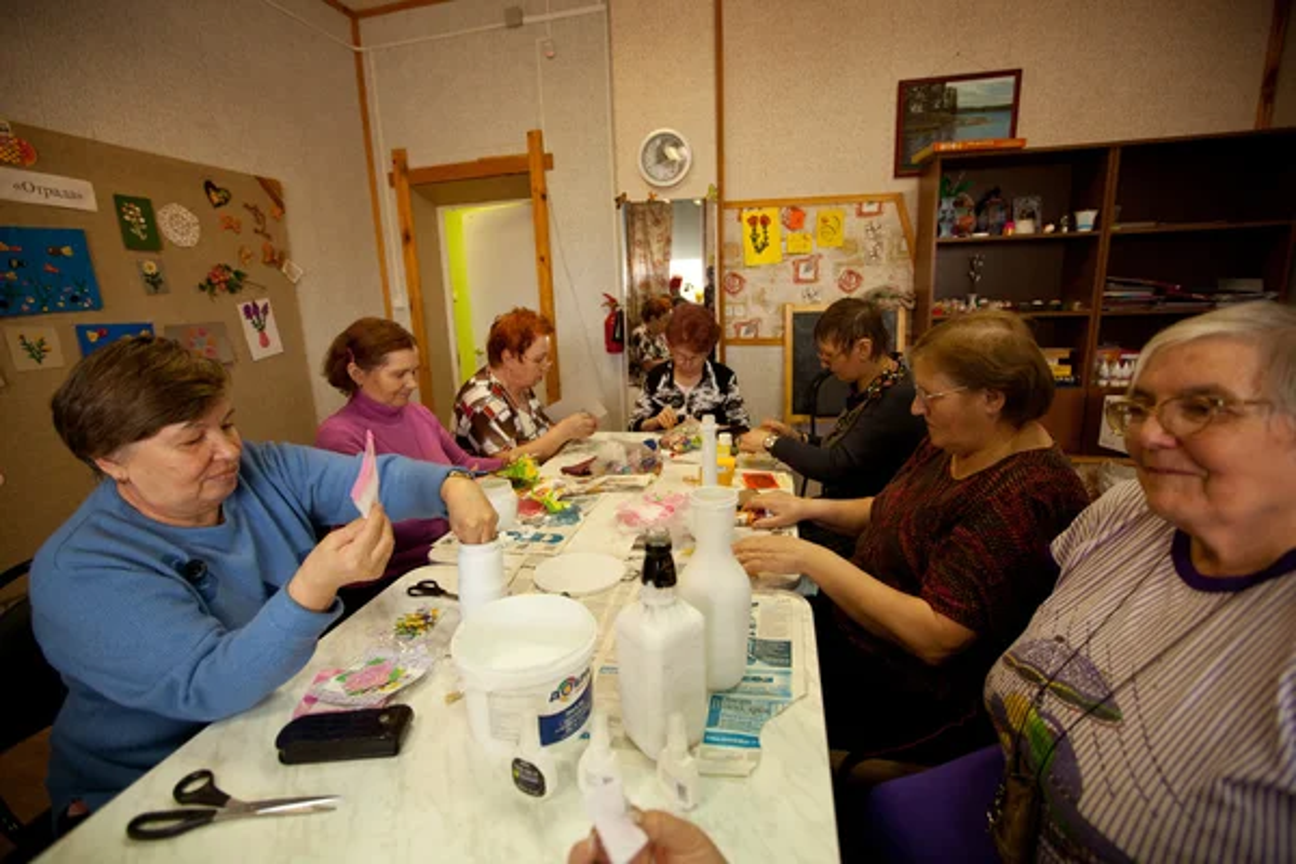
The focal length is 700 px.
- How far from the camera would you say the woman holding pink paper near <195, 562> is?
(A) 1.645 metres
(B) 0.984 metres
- (B)
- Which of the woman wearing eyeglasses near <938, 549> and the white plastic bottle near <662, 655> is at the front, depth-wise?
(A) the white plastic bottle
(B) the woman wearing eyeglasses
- (A)
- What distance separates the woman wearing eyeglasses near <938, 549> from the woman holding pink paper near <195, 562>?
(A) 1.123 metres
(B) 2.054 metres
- (A)
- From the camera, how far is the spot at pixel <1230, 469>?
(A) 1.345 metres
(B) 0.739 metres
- (B)
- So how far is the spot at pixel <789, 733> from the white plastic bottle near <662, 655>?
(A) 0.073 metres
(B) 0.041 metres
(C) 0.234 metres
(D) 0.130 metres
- (C)
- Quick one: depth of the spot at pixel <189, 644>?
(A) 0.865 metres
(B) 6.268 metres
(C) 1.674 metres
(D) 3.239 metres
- (A)
